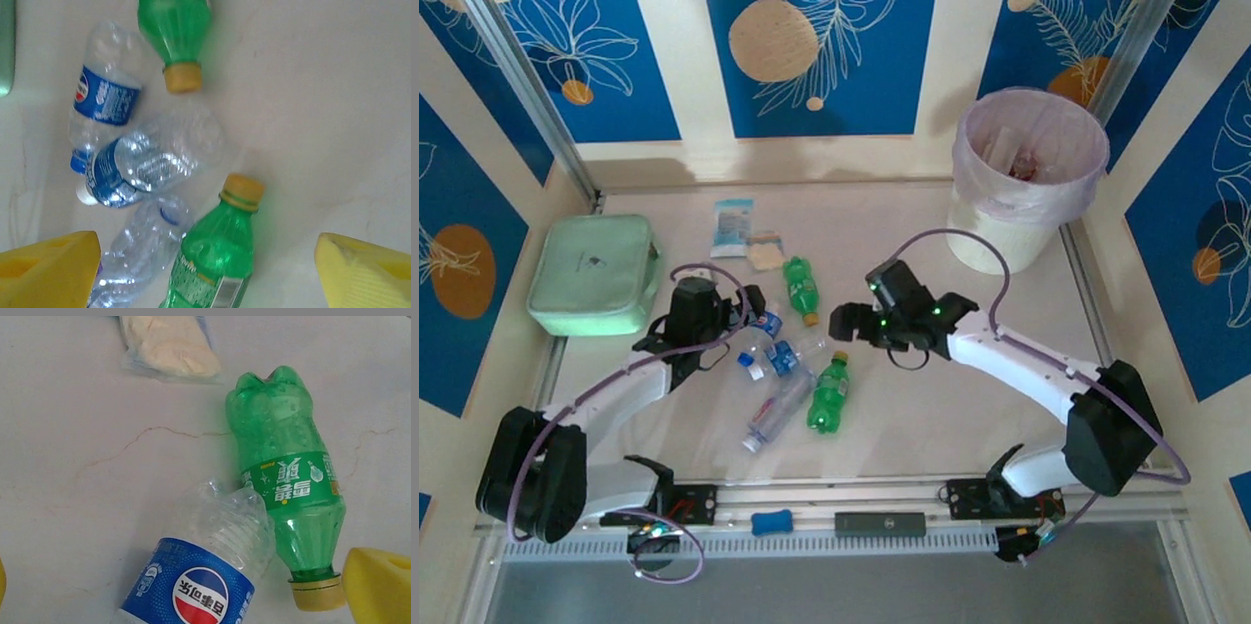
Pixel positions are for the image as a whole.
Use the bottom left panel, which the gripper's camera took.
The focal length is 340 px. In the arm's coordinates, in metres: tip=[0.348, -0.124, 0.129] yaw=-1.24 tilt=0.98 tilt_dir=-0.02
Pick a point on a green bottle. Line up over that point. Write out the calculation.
Green bottle: at (287, 466)
Where the gripper would land: (80, 584)
Error right in the picture ≈ 0.108 m
Error up in the picture ≈ 0.066 m
Picture right, in the arm's axes = (cos(yaw), sin(yaw)) = (cos(-1.24), sin(-1.24)) = (0.325, -0.946)
Picture up, in the arm's axes = (-sin(yaw), cos(yaw)) = (0.946, 0.325)
Move = error right · picture right + error up · picture up = 0.108 · (0.325, -0.946) + 0.066 · (0.946, 0.325) = (0.098, -0.081) m
New position = tip + move = (0.348, -0.124) + (0.098, -0.081) = (0.446, -0.205) m
Distance to move = √(0.098² + (-0.081)²) = 0.127 m
Lined up before moving (within 0.02 m)? 0.127 ≥ 0.02, so no
